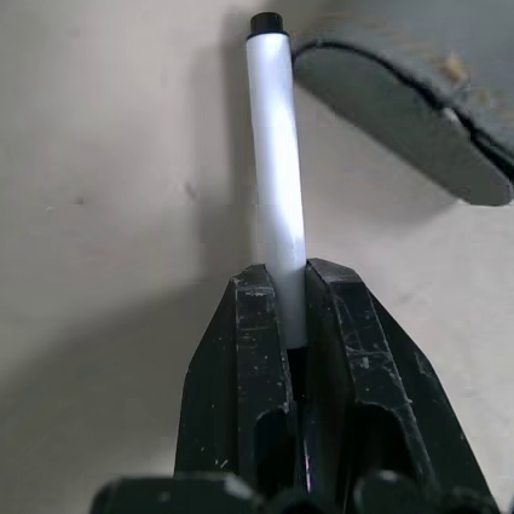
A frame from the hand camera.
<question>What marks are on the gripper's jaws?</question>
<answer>The jaws have pale scratches and scuffs on their surface.</answer>
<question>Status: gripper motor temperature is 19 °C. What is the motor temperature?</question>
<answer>19 °C</answer>
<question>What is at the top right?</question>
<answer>It is a grey object with a rounded end and a dark seam along its edge.</answer>
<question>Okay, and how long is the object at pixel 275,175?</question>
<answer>6.4 centimetres.</answer>
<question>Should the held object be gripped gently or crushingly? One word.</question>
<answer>Gently</answer>
